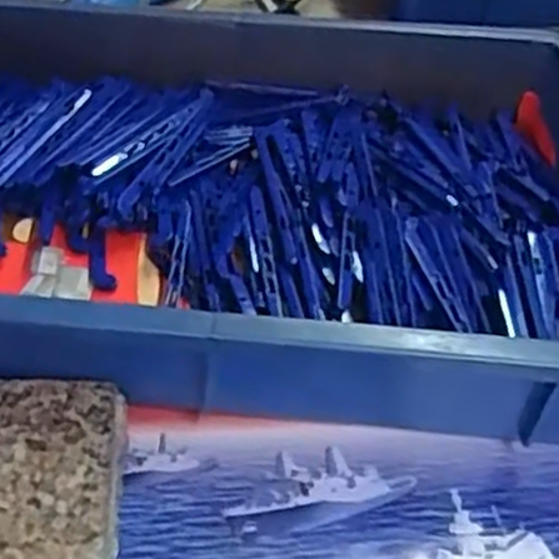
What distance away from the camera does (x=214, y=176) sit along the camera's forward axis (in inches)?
21.31

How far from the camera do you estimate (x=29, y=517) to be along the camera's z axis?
354 mm

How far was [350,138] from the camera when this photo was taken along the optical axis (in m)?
0.559

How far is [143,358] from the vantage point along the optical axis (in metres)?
0.380

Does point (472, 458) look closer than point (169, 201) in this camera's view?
Yes

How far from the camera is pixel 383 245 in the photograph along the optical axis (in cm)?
47.7

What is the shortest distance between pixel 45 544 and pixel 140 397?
90 millimetres

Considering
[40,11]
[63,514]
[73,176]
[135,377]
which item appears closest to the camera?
[63,514]

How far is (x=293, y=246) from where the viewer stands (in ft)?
1.599

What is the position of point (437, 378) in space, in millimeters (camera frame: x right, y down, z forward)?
(66, 41, 386)

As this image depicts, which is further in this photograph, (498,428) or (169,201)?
(169,201)

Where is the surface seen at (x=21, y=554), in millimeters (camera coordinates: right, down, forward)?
(-101, 107, 343)

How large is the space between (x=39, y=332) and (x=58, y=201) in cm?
14.6

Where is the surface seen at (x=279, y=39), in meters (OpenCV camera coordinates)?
(0.000, -0.162, 0.580)

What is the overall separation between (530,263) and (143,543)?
0.251 meters

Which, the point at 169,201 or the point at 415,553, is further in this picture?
the point at 169,201

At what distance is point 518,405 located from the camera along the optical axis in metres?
0.408

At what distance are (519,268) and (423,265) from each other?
0.051m

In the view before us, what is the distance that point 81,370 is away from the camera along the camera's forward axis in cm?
39.4

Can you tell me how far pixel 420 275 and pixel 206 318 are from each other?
0.500 feet

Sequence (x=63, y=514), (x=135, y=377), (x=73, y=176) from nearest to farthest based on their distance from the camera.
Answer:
(x=63, y=514), (x=135, y=377), (x=73, y=176)

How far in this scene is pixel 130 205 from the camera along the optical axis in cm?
49.7

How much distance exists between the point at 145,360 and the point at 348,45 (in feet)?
0.951
